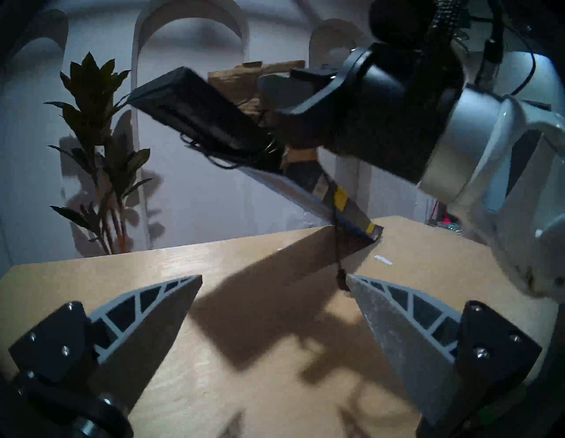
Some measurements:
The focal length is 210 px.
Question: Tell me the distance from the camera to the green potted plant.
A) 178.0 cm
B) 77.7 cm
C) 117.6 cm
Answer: C) 117.6 cm

